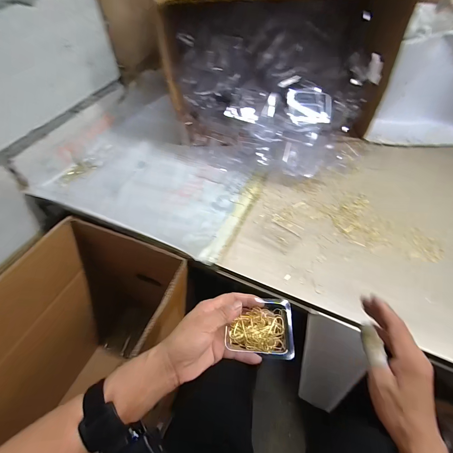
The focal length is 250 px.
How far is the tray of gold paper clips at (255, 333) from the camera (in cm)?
32.2
